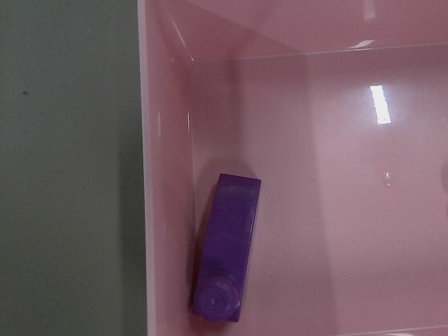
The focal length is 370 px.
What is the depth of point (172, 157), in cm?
23.8
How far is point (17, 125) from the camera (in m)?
0.307
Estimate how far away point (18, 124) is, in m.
0.307
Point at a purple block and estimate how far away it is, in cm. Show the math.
Pixel: (220, 283)
Opposite edges: (204, 245), (249, 252)
Size in pixels = √((249 − 204)² + (252 − 245)²) = 46 px
True size ≈ 3.0 cm
Depth = focal length × true size ÷ size in pixels = 370 × 3.0 ÷ 46 = 24.1 cm
